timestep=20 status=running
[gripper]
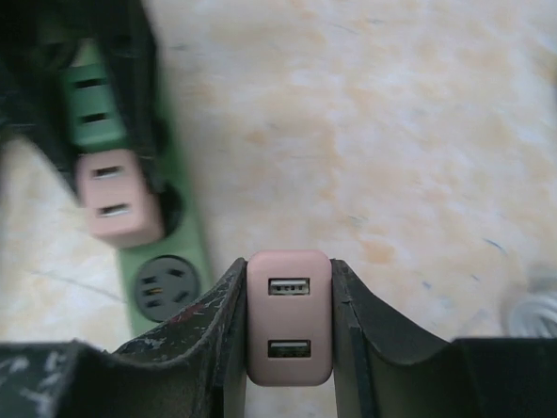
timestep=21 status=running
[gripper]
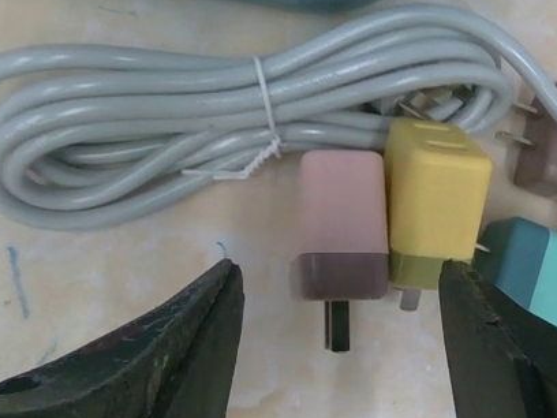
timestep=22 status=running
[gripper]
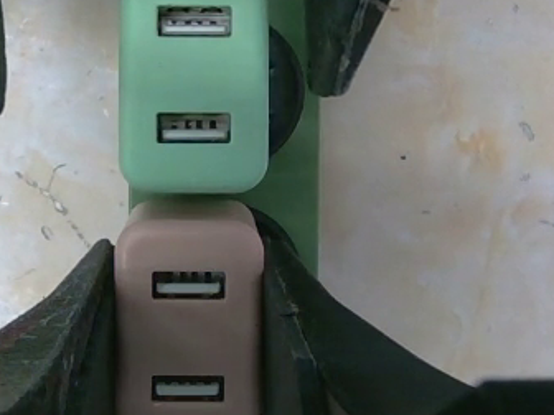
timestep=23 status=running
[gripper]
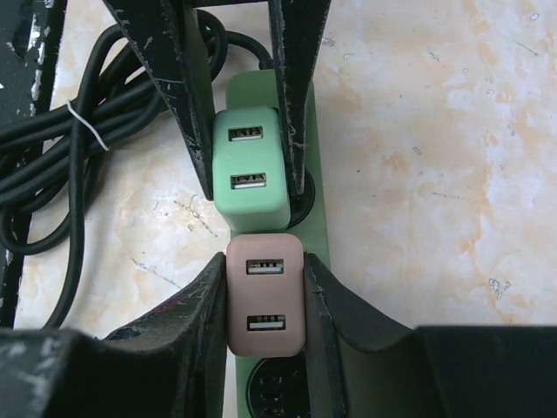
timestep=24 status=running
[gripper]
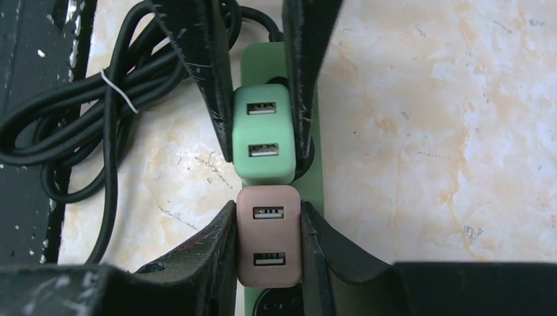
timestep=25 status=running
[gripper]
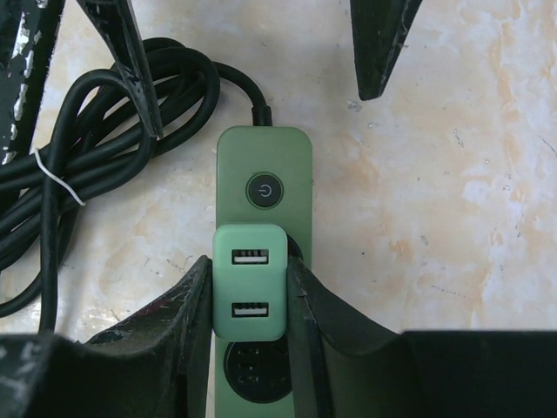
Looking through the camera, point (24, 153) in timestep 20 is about 27 cm away.
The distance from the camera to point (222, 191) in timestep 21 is 21 cm.
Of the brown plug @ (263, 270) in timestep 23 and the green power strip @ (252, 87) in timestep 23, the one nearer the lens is the brown plug.
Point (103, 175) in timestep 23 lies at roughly 22 cm from the camera.
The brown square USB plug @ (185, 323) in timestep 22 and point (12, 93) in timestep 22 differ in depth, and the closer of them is the brown square USB plug @ (185, 323) in timestep 22.
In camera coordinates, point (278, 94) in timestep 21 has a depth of 18 cm.
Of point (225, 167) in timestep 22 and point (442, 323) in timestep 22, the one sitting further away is point (442, 323) in timestep 22.
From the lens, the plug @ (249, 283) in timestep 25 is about 13 cm away.
